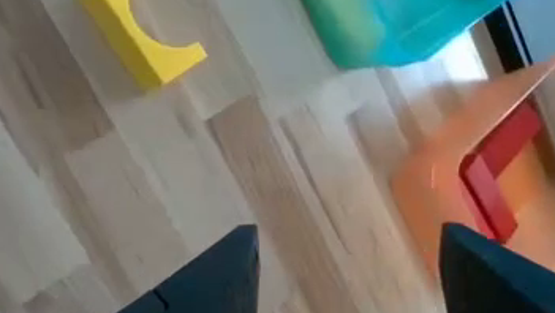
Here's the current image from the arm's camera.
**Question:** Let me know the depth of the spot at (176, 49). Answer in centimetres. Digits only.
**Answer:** 25.7

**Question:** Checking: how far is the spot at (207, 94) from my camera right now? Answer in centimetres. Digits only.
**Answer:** 29.7

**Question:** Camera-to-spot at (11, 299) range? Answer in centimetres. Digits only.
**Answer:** 23.8

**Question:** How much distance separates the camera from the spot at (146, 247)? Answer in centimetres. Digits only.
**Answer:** 27.2

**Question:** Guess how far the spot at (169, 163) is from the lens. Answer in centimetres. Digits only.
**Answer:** 28.2

